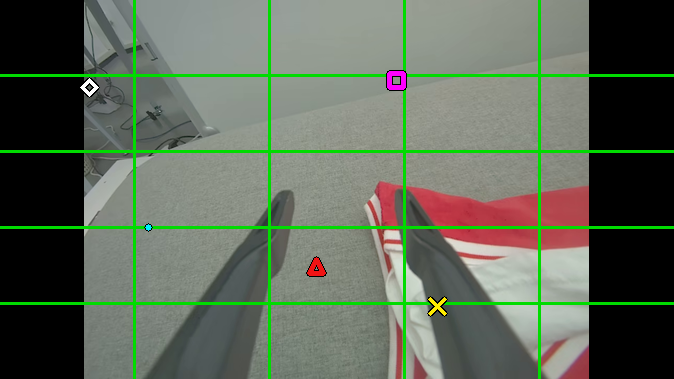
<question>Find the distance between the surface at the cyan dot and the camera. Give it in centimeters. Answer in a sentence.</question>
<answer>The surface at the cyan dot sits about 28 cm away.</answer>
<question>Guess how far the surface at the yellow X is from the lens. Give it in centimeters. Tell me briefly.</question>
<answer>Around 7 cm.</answer>
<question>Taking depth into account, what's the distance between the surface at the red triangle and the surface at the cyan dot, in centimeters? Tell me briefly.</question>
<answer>Around 21 cm.</answer>
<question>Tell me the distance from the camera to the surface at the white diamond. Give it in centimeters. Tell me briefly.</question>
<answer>Around 176 cm.</answer>
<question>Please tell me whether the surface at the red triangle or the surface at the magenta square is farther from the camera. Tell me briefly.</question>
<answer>Farther: the surface at the magenta square</answer>
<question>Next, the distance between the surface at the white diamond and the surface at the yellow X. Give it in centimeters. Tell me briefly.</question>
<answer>Approximately 262 cm.</answer>
